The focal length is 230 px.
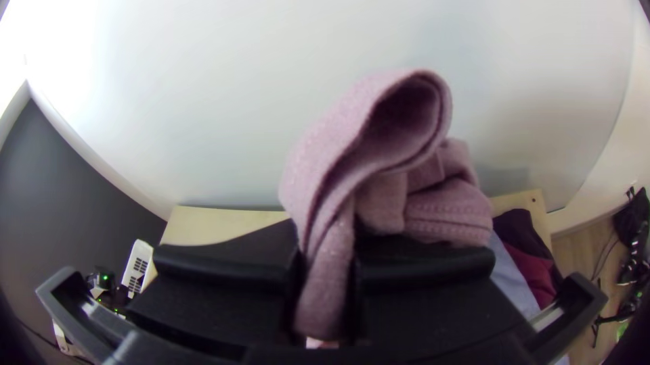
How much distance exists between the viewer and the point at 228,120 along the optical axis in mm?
396

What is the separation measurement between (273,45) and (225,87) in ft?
0.384

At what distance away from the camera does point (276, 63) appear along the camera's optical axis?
0.954ft

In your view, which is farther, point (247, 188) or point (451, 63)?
point (247, 188)

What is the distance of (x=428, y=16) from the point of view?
0.205 metres

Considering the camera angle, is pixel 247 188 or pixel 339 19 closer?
pixel 339 19

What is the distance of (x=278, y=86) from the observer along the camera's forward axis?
32.2 centimetres

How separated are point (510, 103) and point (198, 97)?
51.0 cm

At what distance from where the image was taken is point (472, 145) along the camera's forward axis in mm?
339

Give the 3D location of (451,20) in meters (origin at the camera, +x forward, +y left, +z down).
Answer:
(0.200, -0.141, -0.151)

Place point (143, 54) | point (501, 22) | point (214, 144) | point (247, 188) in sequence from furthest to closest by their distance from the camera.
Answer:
point (247, 188), point (214, 144), point (143, 54), point (501, 22)

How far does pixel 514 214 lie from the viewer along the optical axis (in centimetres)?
25.9

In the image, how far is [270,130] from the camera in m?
0.398

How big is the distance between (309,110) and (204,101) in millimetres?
194

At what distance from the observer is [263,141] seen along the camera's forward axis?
16.81 inches

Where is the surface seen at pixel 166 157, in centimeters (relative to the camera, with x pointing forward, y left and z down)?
(57.1, 46.7, 0.9)

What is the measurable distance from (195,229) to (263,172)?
41.0cm

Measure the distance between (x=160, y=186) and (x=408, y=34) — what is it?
1.008 m

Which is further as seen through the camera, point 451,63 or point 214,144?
point 214,144

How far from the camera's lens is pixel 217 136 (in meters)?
0.441

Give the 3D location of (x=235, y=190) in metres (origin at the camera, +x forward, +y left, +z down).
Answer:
(0.621, 0.254, 0.101)

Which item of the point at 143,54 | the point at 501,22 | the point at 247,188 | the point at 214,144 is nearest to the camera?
the point at 501,22
